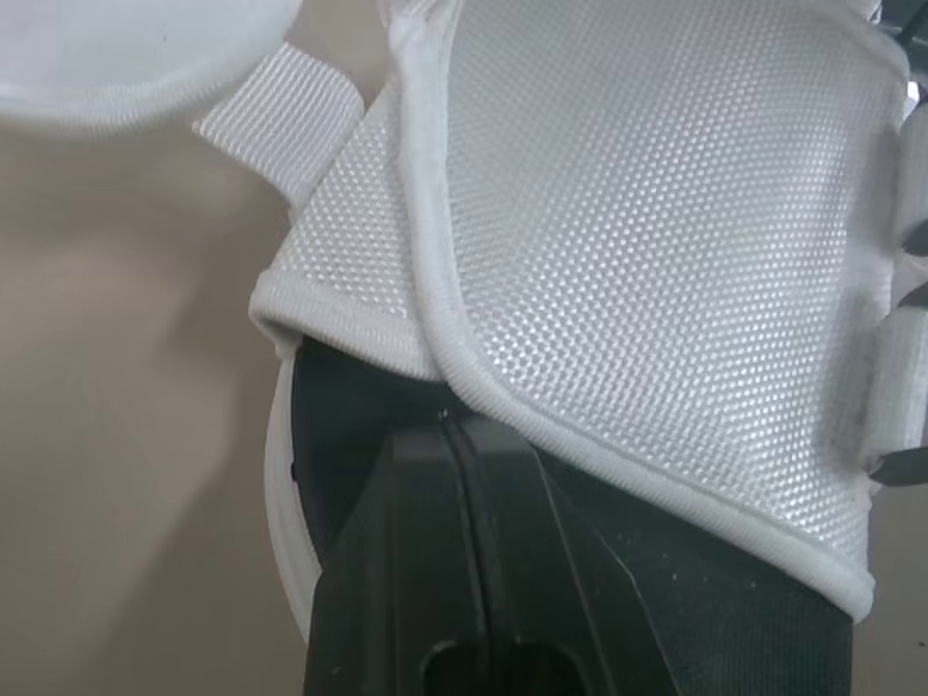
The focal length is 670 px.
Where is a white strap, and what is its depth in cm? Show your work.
Pixel: (291, 118)
Edges: (244, 84), (336, 153)
Span in the image = sqrt((336 - 244)**2 + (153 - 84)**2) = 115 px
True span ~ 1.8 cm
Distance = focal length * true span / span in the image = 670 * 1.8 / 115 = 10.5 cm
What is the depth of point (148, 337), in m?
0.129
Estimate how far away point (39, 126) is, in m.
0.102
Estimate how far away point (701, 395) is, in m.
0.100
